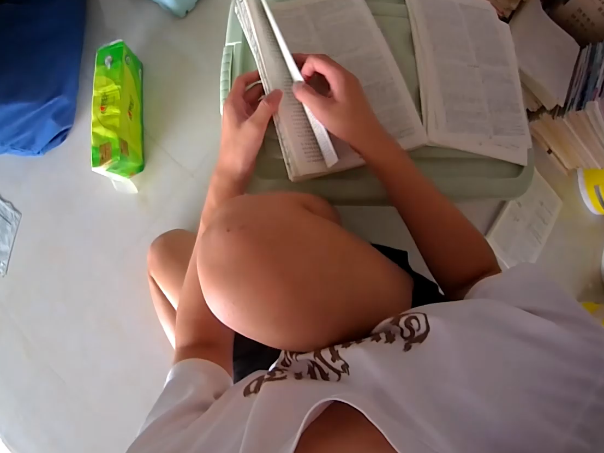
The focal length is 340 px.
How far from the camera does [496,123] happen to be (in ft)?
1.571

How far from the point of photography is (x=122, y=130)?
0.680 metres

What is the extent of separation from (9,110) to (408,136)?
87.7cm

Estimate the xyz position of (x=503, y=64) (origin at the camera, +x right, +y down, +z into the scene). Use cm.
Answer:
(39.3, -28.7, 49.5)

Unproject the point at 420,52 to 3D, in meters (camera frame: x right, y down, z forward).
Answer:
(0.203, -0.276, 0.471)

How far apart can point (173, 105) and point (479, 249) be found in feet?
2.683

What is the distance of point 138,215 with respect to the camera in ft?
2.602

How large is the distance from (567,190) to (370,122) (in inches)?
37.63

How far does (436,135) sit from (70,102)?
90.0 centimetres

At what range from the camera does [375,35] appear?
1.484 ft

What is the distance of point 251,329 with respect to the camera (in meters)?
0.283

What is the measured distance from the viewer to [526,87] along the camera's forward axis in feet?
2.378

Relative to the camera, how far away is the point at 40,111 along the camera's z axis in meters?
0.648

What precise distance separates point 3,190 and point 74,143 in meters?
0.355

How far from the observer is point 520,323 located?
0.233m

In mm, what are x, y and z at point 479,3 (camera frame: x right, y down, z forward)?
(373, -424, 489)

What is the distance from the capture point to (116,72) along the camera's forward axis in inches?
26.22
